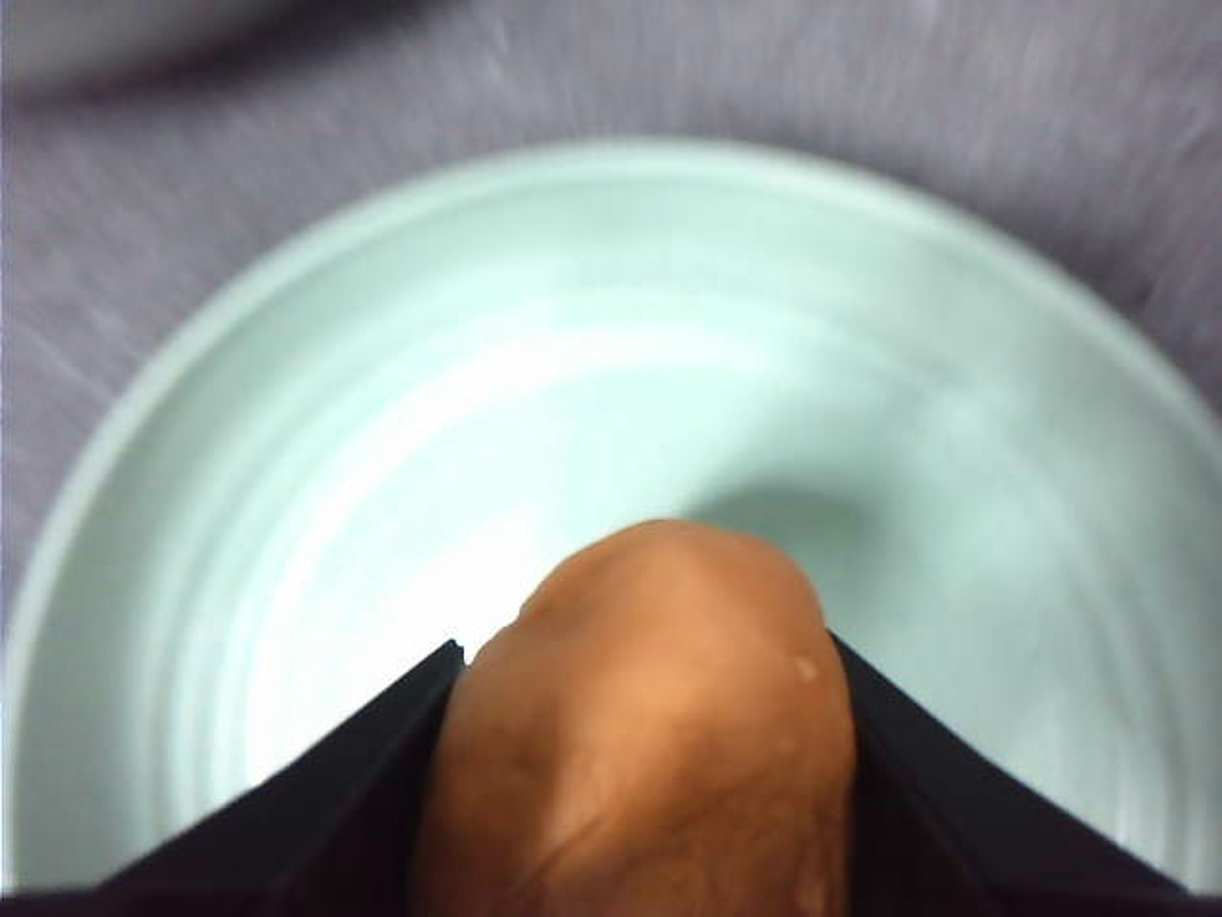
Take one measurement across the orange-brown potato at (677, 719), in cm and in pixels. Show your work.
Physical size ≈ 4.3 cm
Endpoints: (445, 719), (850, 719)
Size in the image = 850 - 445 = 405 px
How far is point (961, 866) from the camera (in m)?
0.069
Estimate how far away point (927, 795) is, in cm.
7.9
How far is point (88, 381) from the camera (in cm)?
17.3
